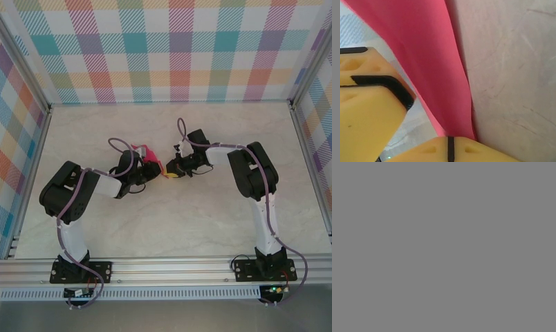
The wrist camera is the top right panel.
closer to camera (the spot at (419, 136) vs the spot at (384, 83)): the spot at (384, 83)
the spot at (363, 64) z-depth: 0.105 m
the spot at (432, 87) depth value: 0.090 m
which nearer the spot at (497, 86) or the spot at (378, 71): the spot at (497, 86)
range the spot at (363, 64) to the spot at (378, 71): 0.010 m
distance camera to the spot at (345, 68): 0.108 m
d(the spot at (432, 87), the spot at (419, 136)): 0.085 m
